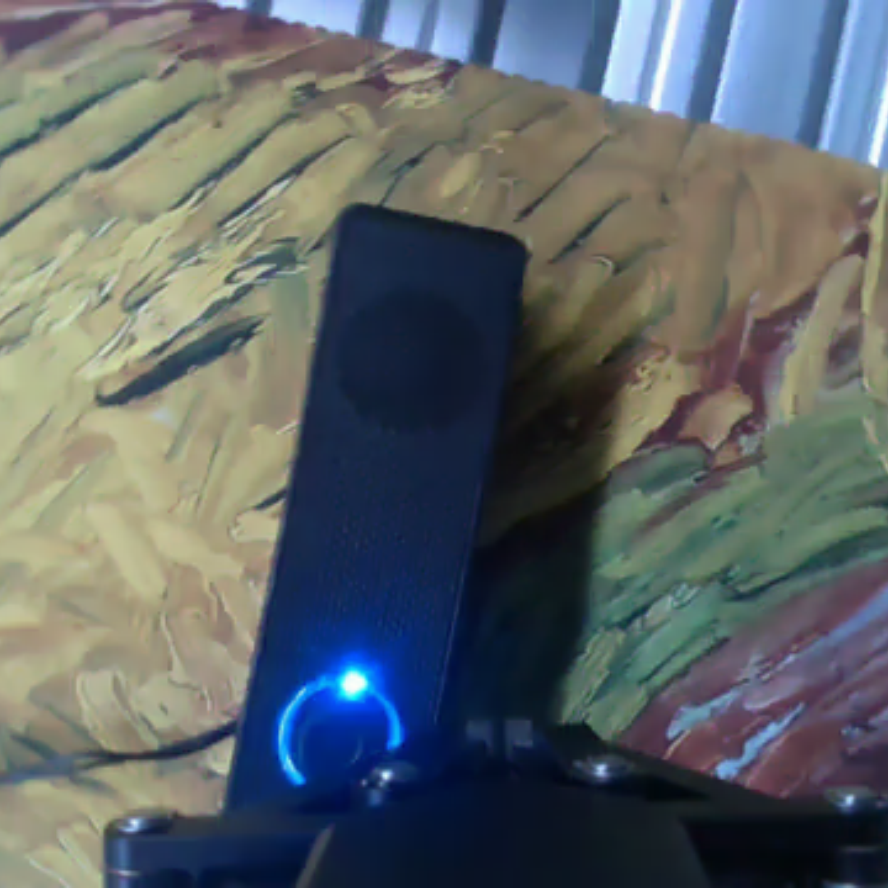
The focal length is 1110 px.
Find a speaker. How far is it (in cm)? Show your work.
Pixel: (418, 334)
Opposite edges: (287, 505), (474, 541)
Apparent span = √((474 − 287)² + (541 − 505)²) = 190 px
Real span ≈ 5.4 cm
Depth = focal length × real span ÷ apparent span = 1110 × 5.4 ÷ 190 = 31.5 cm
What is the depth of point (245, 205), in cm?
38.0
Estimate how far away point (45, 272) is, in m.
0.380
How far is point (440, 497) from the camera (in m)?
0.316
